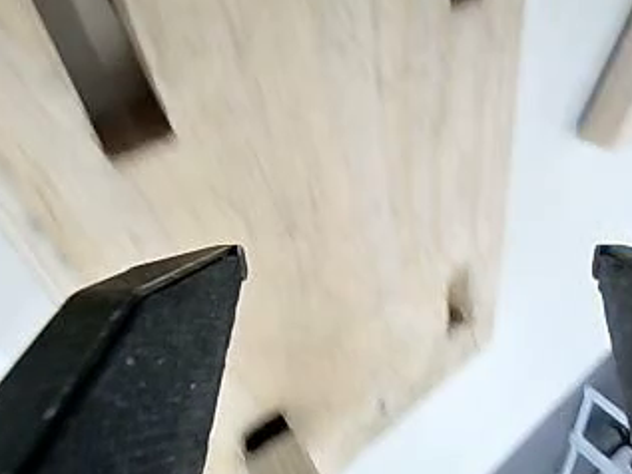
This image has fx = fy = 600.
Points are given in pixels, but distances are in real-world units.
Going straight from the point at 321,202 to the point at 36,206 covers six centimetres.
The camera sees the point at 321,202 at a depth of fifteen centimetres.
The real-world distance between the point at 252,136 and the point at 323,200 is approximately three centimetres.
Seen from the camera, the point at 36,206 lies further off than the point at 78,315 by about four centimetres.
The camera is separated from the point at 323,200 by fifteen centimetres.
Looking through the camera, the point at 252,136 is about thirteen centimetres away.
